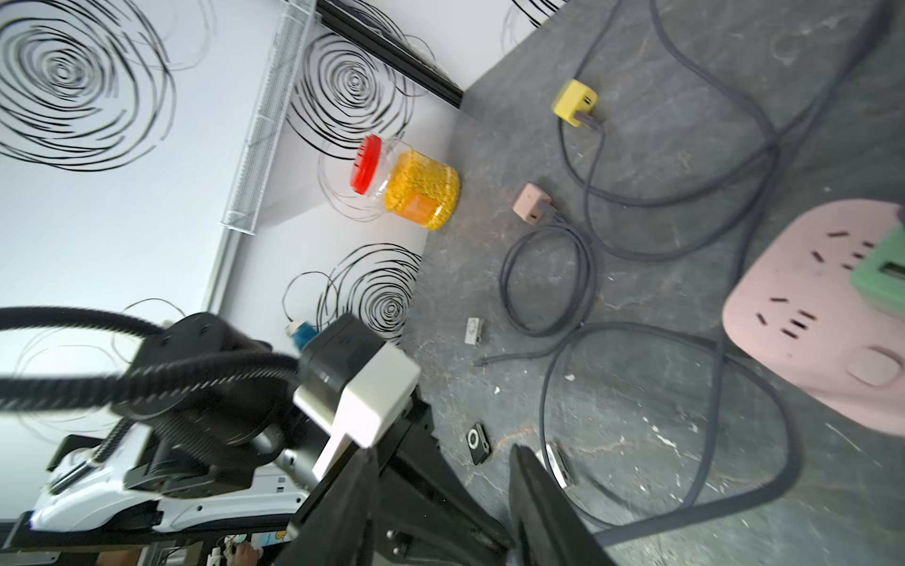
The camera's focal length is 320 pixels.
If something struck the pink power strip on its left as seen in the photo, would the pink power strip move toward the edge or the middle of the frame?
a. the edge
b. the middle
a. the edge

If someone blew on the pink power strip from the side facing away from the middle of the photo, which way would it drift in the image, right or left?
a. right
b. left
b. left

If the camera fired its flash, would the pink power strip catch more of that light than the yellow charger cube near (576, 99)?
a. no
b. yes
b. yes

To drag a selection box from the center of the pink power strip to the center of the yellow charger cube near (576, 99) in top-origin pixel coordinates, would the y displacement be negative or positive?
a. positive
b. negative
b. negative

